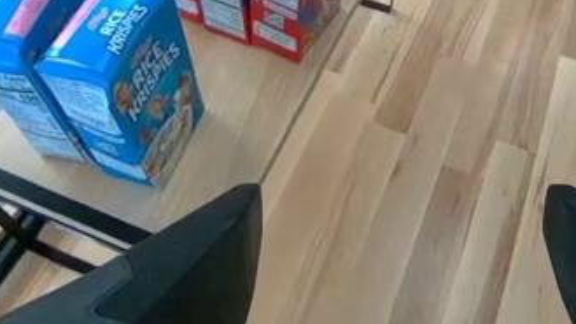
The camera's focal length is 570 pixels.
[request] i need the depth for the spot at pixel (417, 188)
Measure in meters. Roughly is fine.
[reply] Approx. 0.55 meters
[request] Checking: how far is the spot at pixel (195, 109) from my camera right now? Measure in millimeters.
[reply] Approx. 406 millimeters
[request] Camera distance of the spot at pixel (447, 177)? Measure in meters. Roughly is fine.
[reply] Approx. 0.55 meters
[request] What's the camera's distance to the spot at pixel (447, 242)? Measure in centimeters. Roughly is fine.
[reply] Approx. 52 centimeters
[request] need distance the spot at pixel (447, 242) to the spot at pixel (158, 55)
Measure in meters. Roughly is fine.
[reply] Approx. 0.32 meters
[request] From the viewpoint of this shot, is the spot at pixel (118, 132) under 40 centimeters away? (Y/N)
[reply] Y
